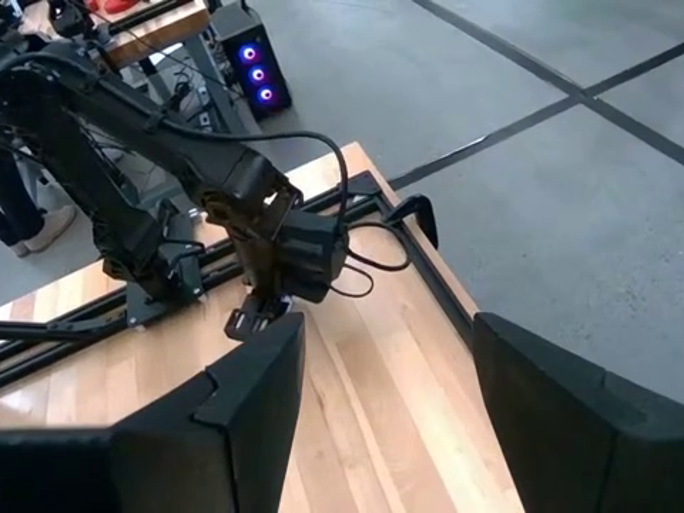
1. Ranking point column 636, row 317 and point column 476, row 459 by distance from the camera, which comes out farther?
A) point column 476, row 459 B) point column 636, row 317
B
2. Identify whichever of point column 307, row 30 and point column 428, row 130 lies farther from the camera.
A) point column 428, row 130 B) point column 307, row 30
B
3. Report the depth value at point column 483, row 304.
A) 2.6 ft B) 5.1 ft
B
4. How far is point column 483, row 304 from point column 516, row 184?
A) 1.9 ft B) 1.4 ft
A
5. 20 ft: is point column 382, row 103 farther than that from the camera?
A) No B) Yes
A
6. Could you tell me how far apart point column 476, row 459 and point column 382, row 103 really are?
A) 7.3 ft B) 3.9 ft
A
